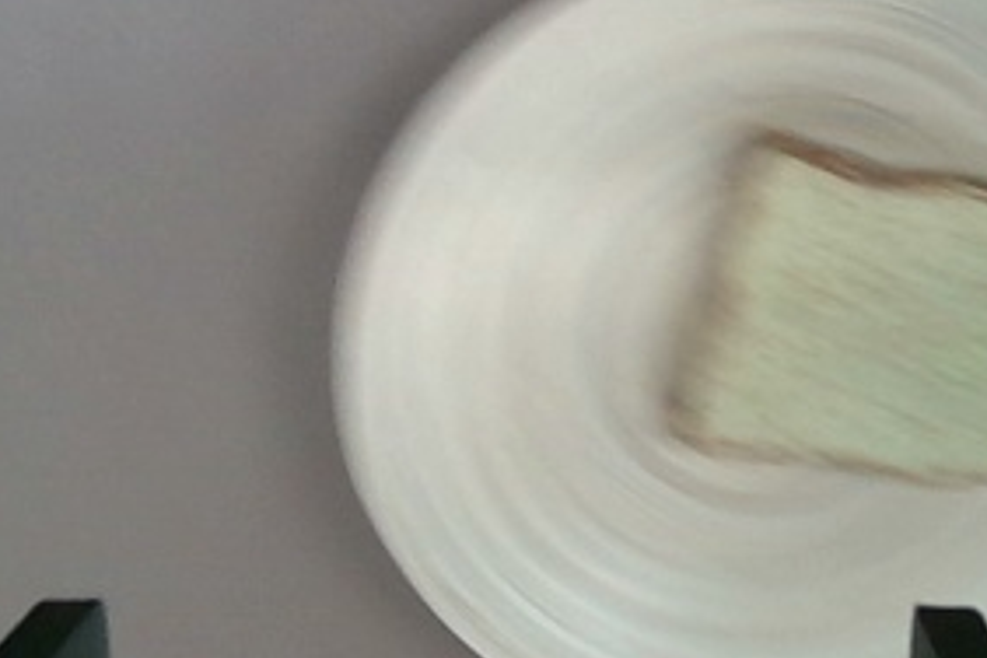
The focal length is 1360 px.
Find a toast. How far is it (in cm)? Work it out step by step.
Pixel: (901, 362)
Opposite edges: (873, 474), (940, 174)
Apparent size = √((940 - 873)² + (474 - 174)²) = 307 px
True size ≈ 11.0 cm
Distance from the camera = focal length × true size / apparent size = 1360 × 11.0 / 307 = 48.7 cm
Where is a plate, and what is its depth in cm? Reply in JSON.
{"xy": [516, 442], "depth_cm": 48.1}
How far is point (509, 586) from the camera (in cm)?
48.6
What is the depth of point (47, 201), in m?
0.466
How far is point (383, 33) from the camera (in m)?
0.469
